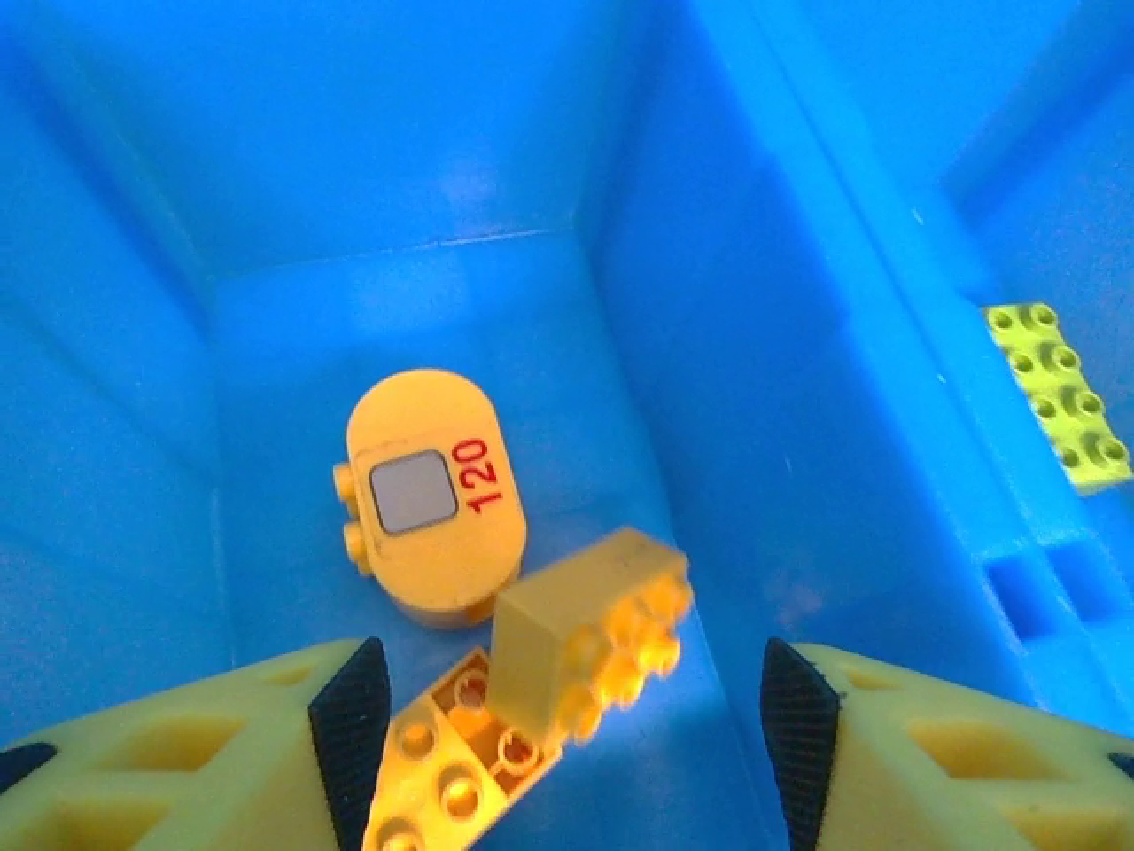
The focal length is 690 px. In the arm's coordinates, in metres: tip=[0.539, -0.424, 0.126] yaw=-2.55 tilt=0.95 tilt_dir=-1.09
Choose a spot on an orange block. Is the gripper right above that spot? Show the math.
Orange block: at (585, 639)
Going straight down, the gripper lands at: (544, 706)
Error right in the picture: about 0.006 m
Error up in the picture: about 0.011 m
Picture right, in the arm's axes = (cos(yaw), sin(yaw)) = (cos(-2.55), sin(-2.55)) = (-0.830, -0.558)
Picture up, in the arm's axes = (-sin(yaw), cos(yaw)) = (0.558, -0.830)
Move = error right * picture right + error up * picture up = 0.006 * (-0.830, -0.558) + 0.011 * (0.558, -0.830) = (0.001, -0.012) m
New position = tip + move = (0.539, -0.424) + (0.001, -0.012) = (0.540, -0.436) m
Distance to move = sqrt(0.001^2 + (-0.012)^2) = 0.012 m
Lined up (within 0.02 m)? 0.012 < 0.02, so yes
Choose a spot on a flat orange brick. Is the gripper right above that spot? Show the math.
Flat orange brick: at (443, 772)
Going straight down, the gripper lands at: (544, 706)
Error right in the picture: about -0.019 m
Error up in the picture: about -0.011 m
Picture right, in the arm's axes = (cos(yaw), sin(yaw)) = (cos(-2.55), sin(-2.55)) = (-0.830, -0.558)
Picture up, in the arm's axes = (-sin(yaw), cos(yaw)) = (0.558, -0.830)
Move = error right * picture right + error up * picture up = -0.019 * (-0.830, -0.558) + (-0.011) * (0.558, -0.830) = (0.010, 0.020) m
New position = tip + move = (0.539, -0.424) + (0.010, 0.020) = (0.549, -0.404) m
Distance to move = sqrt(0.010^2 + 0.020^2) = 0.022 m
Lined up (within 0.02 m)? 0.022 >= 0.02, so no
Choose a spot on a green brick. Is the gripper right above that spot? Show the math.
Green brick: at (1060, 390)
Going straight down, the gripper lands at: (544, 706)
Error right in the picture: about 0.165 m
Error up in the picture: about 0.096 m
Picture right, in the arm's axes = (cos(yaw), sin(yaw)) = (cos(-2.55), sin(-2.55)) = (-0.830, -0.558)
Picture up, in the arm's axes = (-sin(yaw), cos(yaw)) = (0.558, -0.830)
Move = error right * picture right + error up * picture up = 0.165 * (-0.830, -0.558) + 0.096 * (0.558, -0.830) = (-0.083, -0.172) m
New position = tip + move = (0.539, -0.424) + (-0.083, -0.172) = (0.456, -0.596) m
Distance to move = sqrt((-0.083)^2 + (-0.172)^2) = 0.191 m
Lined up (within 0.02 m)? 0.191 >= 0.02, so no
